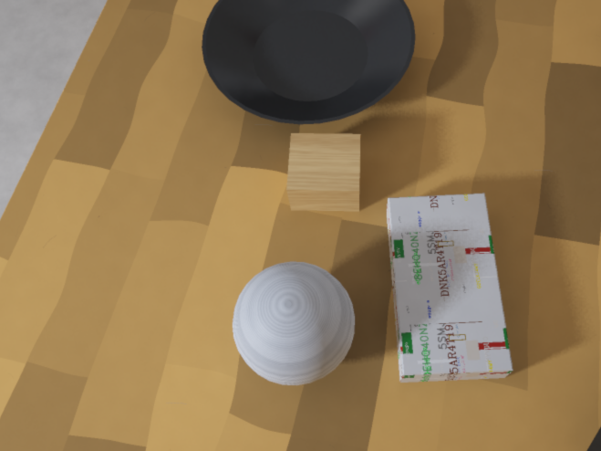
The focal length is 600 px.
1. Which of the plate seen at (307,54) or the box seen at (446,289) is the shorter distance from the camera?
box
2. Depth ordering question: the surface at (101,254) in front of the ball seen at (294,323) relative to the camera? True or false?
False
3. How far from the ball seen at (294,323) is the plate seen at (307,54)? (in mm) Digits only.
242
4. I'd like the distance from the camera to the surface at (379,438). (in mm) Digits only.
352
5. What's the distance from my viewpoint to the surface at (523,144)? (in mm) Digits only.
426
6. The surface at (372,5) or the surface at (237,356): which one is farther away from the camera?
surface at (372,5)
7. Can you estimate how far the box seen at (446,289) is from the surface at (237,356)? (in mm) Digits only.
136
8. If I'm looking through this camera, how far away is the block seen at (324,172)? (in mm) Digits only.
396
